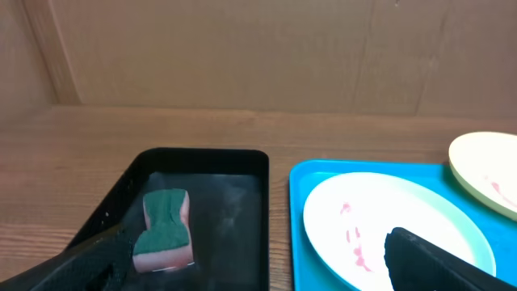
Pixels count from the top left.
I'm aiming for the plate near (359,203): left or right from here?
right
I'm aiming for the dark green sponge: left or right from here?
left
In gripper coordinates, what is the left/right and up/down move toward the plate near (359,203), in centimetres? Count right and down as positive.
(13.2, 14.6)
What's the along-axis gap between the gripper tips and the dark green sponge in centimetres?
12.6
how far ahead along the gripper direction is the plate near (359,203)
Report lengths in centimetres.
20.5
